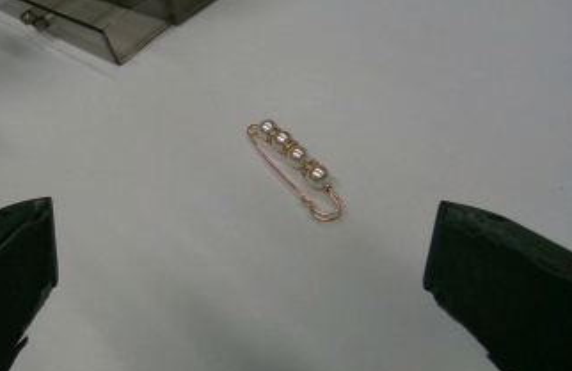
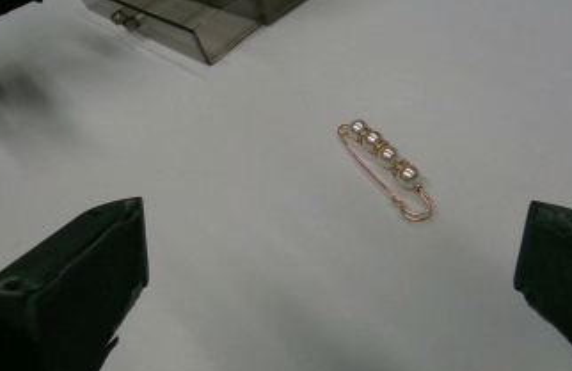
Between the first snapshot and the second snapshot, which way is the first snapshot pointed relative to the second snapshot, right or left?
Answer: right
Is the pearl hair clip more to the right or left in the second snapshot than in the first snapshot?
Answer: right
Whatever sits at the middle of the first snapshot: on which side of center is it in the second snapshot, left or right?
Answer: right
